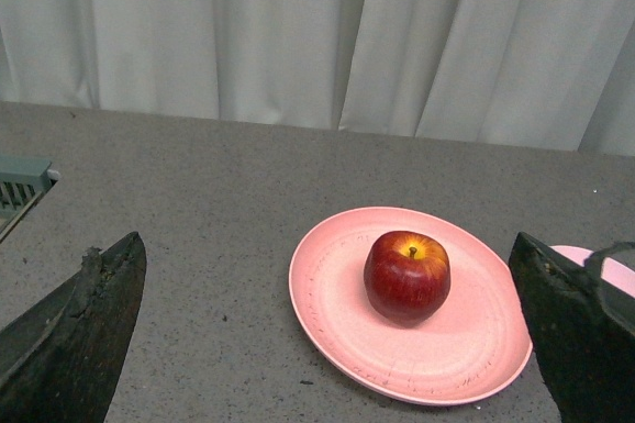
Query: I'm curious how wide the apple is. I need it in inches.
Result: 2.9 inches wide.
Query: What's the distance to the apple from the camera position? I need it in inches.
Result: Roughly 14.6 inches.
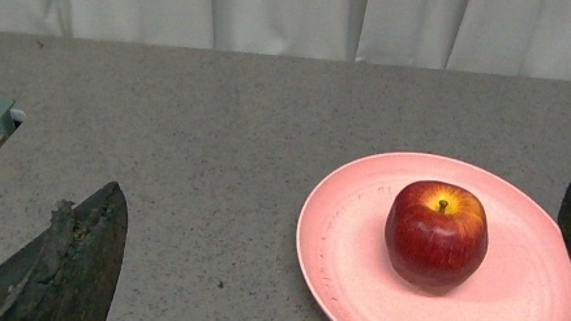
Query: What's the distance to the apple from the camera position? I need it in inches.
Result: Roughly 14.8 inches.
